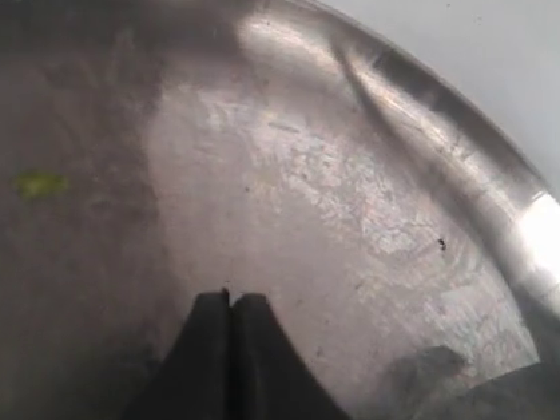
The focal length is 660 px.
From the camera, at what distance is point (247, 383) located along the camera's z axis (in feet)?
0.288

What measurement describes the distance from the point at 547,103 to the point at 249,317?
0.655 feet

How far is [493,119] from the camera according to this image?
23.7 cm

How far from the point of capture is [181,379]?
0.087m

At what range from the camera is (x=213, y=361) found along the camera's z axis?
91 millimetres

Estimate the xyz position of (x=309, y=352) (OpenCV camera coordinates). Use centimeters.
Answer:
(0.6, 3.2, 15.3)

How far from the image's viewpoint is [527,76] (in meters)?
0.261

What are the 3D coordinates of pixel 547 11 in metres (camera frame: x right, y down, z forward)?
(0.115, -0.086, 0.292)

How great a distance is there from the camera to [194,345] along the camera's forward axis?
0.314ft

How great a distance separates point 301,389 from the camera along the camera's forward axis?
8.6cm

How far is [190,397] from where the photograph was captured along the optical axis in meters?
0.083

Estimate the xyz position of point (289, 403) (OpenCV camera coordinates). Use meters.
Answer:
(0.001, 0.023, 0.082)

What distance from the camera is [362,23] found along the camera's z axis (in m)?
0.213
